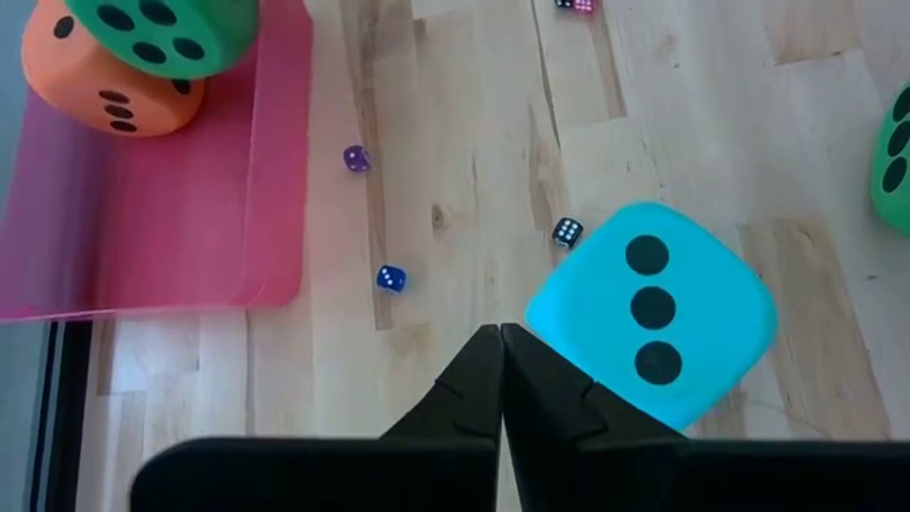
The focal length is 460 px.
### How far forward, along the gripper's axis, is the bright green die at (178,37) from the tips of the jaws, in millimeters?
approx. 210 millimeters

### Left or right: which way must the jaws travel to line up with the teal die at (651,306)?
right

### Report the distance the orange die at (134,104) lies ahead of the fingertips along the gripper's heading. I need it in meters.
approx. 0.239 meters

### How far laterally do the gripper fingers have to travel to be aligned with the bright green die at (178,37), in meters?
0.182 meters to the left

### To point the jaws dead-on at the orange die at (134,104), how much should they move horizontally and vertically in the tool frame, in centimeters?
23.8 centimeters to the left and 4.9 centimeters up

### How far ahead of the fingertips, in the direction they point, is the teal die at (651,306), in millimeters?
approx. 68 millimeters

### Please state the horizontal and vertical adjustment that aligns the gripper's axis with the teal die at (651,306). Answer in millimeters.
66 millimeters to the right and 24 millimeters down

